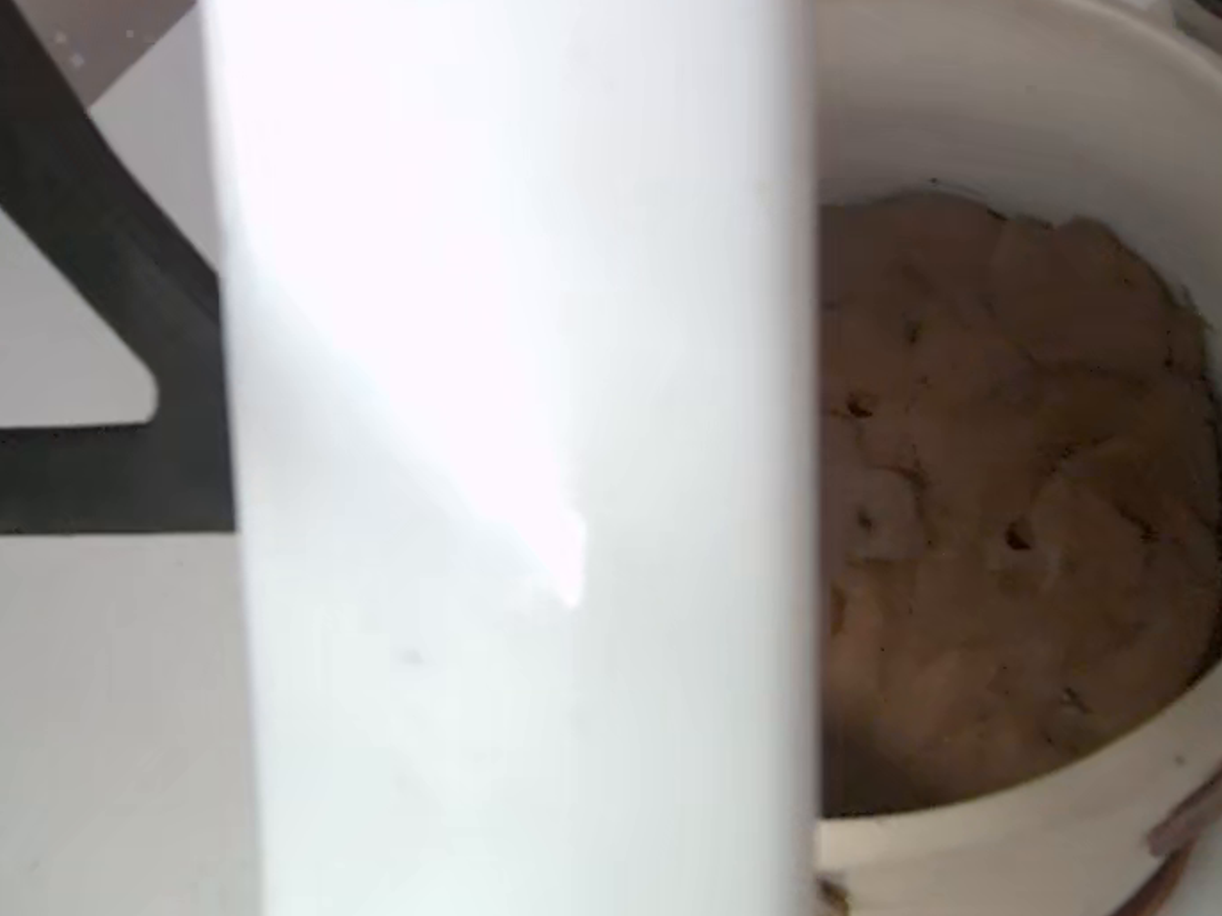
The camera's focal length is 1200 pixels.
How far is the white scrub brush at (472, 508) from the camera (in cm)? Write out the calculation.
Physical size ≈ 3.4 cm
Opposite edges: (233, 517), (815, 496)
Apparent size = √((815 − 233)² + (517 − 496)²) = 582 px
Distance = focal length × physical size ÷ apparent size = 1200 × 3.4 ÷ 582 = 7.0 cm
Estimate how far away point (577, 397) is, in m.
0.066
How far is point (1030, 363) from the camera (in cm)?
29.2
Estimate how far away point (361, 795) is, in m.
0.070
